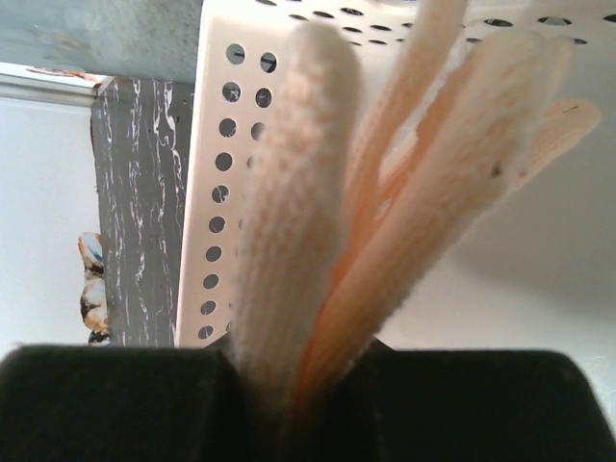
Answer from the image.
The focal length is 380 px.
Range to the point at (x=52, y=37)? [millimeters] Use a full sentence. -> The point at (x=52, y=37) is at a depth of 187 mm.
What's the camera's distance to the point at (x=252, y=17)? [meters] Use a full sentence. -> In camera coordinates, the point at (x=252, y=17) has a depth of 0.147 m.
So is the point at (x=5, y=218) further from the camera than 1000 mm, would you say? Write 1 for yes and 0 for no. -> 0
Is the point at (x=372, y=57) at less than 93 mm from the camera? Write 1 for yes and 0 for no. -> 0
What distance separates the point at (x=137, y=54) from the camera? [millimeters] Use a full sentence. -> The point at (x=137, y=54) has a depth from the camera of 207 mm.
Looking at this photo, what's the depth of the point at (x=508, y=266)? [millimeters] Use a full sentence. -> From where the picture was taken, the point at (x=508, y=266) is about 128 mm away.
